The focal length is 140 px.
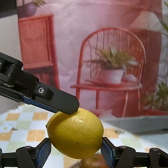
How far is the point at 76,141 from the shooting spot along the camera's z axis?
4.65 inches

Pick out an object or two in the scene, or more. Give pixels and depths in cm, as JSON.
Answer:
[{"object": "reddish apple", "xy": [95, 166], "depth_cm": 23.6}, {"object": "pink printed backdrop", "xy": [111, 48], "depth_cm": 81.1}]

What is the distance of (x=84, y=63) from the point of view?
0.83 metres

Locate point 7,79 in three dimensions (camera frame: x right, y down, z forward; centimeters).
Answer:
(-5.2, -0.4, 9.1)

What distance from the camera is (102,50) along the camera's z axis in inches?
31.94

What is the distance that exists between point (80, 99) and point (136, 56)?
443 mm

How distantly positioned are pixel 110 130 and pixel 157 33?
27.48 inches

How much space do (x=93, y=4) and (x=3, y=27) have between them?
75.6 centimetres

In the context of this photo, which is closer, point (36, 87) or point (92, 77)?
point (36, 87)

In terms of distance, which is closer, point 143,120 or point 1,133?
point 1,133

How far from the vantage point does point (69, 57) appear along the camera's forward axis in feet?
2.68

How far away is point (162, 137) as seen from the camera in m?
1.04

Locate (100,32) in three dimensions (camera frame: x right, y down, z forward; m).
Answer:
(0.096, -0.288, 0.776)

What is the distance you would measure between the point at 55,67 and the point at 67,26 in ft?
0.79

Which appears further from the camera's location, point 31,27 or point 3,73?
point 31,27

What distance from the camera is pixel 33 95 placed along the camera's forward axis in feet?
0.39

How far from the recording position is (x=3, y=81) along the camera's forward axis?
90 mm

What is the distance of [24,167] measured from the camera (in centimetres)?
6.3
